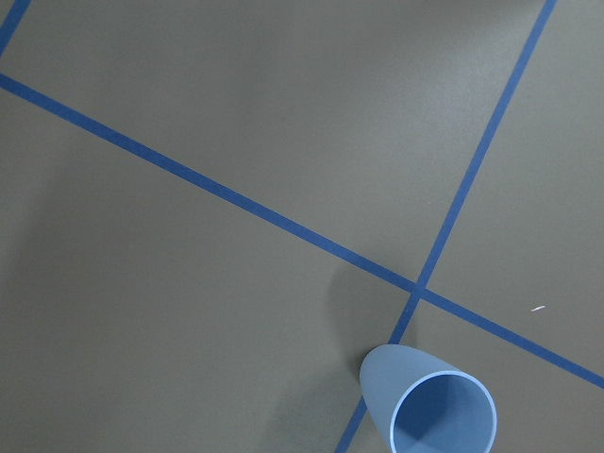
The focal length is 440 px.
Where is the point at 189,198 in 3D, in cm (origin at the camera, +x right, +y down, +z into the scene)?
(-9.4, -2.5, 36.3)

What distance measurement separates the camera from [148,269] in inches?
14.17

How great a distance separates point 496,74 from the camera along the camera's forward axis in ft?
1.331

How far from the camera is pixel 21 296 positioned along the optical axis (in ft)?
1.130

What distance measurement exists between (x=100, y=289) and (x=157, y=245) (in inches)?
2.21

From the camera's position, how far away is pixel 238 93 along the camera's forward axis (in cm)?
36.7

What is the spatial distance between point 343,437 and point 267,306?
0.139 meters

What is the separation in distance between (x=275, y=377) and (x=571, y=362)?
293mm

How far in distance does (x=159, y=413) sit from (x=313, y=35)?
1.132ft

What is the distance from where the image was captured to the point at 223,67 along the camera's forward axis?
364 mm

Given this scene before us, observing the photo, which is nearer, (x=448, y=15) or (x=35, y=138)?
(x=35, y=138)

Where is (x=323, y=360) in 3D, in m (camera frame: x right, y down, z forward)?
(0.018, 0.116, 0.387)

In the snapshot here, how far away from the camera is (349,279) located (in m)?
0.389

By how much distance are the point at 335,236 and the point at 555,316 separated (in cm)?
23.4

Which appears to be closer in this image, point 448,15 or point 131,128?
point 131,128

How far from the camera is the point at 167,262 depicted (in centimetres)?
36.2

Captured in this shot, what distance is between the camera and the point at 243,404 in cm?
37.7

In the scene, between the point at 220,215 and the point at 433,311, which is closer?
the point at 220,215

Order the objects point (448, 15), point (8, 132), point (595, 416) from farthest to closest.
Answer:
point (595, 416), point (448, 15), point (8, 132)

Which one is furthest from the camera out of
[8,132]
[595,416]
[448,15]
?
[595,416]

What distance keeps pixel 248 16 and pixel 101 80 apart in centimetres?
13.1

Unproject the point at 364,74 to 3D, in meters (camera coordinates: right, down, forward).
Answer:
(0.055, -0.136, 0.385)

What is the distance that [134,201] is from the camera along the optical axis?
35.6 cm
